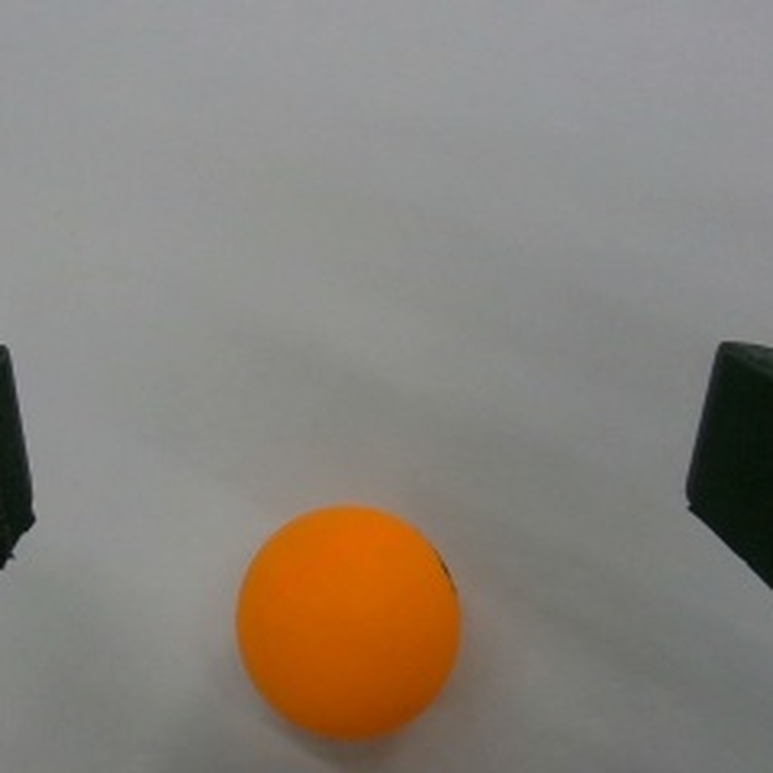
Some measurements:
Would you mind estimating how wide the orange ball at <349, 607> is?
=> 3.8 cm.
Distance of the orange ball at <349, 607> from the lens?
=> 11.6 cm.
